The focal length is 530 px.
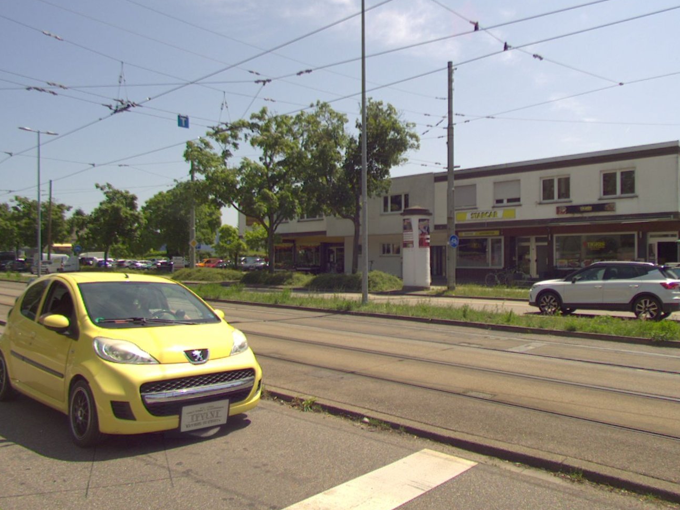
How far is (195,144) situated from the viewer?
3511cm

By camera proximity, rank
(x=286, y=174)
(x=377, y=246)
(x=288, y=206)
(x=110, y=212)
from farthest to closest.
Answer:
1. (x=110, y=212)
2. (x=377, y=246)
3. (x=286, y=174)
4. (x=288, y=206)

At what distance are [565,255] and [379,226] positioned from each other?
12.4m

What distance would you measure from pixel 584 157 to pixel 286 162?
1846 cm

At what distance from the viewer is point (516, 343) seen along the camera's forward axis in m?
9.74

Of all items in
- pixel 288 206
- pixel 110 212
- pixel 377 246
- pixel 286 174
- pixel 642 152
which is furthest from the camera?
pixel 110 212

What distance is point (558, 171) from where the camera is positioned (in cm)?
2782

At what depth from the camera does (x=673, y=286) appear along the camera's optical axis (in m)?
12.7

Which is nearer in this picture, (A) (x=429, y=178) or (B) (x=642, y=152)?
(B) (x=642, y=152)

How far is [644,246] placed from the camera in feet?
87.0

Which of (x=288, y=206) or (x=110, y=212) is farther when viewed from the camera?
(x=110, y=212)

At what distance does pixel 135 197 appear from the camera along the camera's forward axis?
55409mm

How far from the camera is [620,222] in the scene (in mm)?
27125

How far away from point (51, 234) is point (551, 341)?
231ft

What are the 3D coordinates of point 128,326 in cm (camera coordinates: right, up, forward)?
(-238, -78, 612)

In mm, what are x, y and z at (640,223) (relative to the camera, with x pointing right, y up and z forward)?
(15780, 1588, 26693)

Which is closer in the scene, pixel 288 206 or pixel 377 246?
pixel 288 206

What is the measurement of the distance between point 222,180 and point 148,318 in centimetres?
2843

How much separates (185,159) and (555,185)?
23518 mm

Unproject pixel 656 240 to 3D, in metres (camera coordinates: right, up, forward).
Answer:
(16.49, 0.74, 26.46)

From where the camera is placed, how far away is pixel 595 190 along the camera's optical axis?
86.8ft

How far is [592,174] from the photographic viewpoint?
26.6 m

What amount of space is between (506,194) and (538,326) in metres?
20.5
